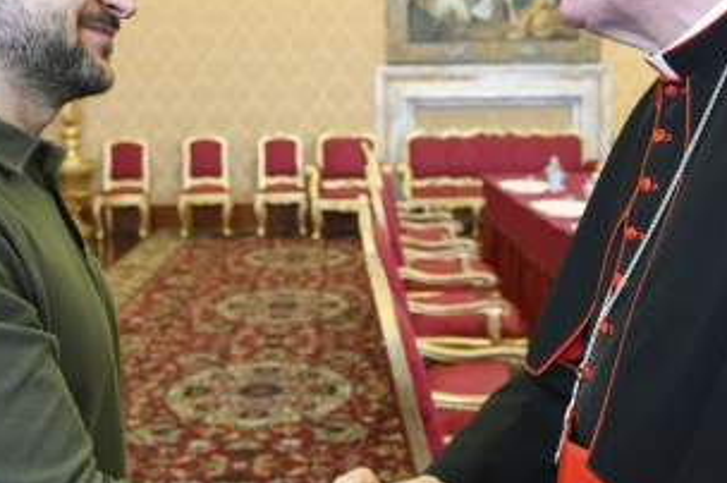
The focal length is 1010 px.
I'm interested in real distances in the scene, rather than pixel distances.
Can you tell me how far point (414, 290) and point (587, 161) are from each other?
18.8ft

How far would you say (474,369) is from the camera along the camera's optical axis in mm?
3860

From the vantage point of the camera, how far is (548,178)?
23.1 feet

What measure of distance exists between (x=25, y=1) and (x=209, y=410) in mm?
3949

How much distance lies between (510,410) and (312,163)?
1022 cm

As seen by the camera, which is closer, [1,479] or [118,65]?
[1,479]

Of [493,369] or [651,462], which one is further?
[493,369]

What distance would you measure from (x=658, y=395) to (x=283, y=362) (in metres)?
4.92

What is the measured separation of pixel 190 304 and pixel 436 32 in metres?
5.35

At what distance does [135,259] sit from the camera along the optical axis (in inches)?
380

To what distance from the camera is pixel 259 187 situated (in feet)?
37.2

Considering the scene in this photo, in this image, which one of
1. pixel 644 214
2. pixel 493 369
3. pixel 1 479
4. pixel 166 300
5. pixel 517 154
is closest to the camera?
pixel 1 479

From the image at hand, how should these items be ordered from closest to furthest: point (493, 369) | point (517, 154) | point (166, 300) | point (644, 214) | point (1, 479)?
point (1, 479) < point (644, 214) < point (493, 369) < point (166, 300) < point (517, 154)

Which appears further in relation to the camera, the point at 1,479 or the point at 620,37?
the point at 620,37

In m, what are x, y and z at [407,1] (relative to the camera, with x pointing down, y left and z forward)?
(-2.77, -0.51, 11.53)

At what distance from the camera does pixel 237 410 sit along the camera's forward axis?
5066 millimetres

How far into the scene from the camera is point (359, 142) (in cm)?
1139

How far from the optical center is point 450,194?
10.7m

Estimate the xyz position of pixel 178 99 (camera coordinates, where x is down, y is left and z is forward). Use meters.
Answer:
(-1.64, 2.11, 11.79)

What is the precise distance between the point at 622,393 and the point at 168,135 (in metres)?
11.1

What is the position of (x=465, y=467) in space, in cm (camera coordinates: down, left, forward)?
(35, -16, 161)

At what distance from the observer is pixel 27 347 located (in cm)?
109

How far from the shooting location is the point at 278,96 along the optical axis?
11807 millimetres
